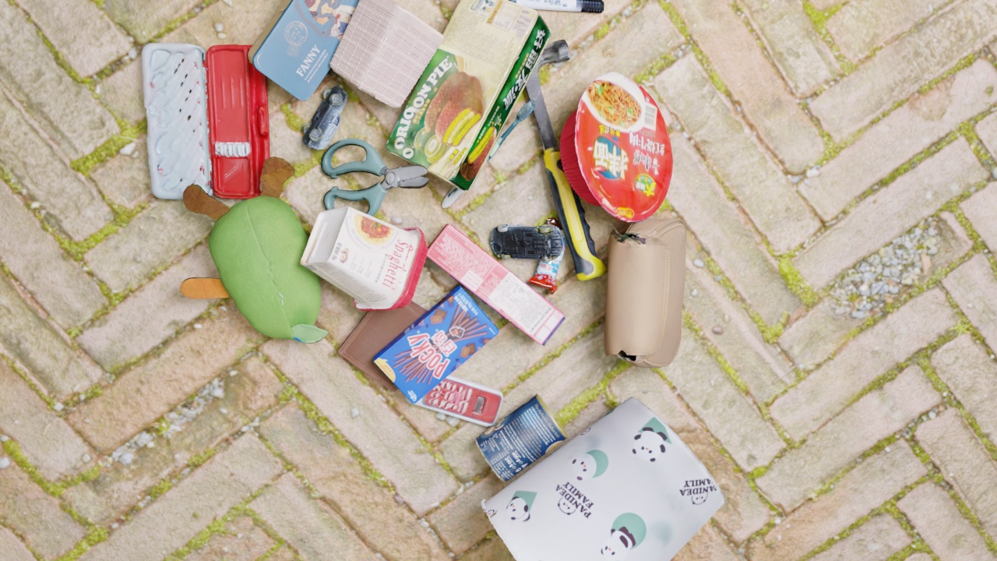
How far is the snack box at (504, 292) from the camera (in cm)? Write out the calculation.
Opposite edges: (435, 238), (554, 332)
True span ≈ 21.0 cm
Span in the image = √((554 - 435)² + (332 - 238)²) = 152 px
Focal length ≈ 710 px
Distance from the camera = focal length · true span / span in the image = 710 · 21.0 / 152 = 98.1 cm
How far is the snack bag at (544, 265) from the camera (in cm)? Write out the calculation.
Opposite edges: (555, 218), (542, 288)
True span ≈ 9.9 cm
Span in the image = √((555 - 542)² + (288 - 218)²) = 71 px
Distance from the camera = focal length · true span / span in the image = 710 · 9.9 / 71 = 99.0 cm
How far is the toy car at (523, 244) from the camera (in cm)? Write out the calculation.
Opposite edges: (489, 243), (565, 241)
True span ≈ 10.4 cm
Span in the image = √((565 - 489)² + (243 - 241)²) = 76 px
Distance from the camera = focal length · true span / span in the image = 710 · 10.4 / 76 = 97.2 cm
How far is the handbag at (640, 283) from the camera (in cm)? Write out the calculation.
Opposite edges: (652, 217), (646, 367)
True span ≈ 20.3 cm
Span in the image = √((652 - 646)² + (367 - 217)²) = 150 px
Distance from the camera = focal length · true span / span in the image = 710 · 20.3 / 150 = 96.1 cm
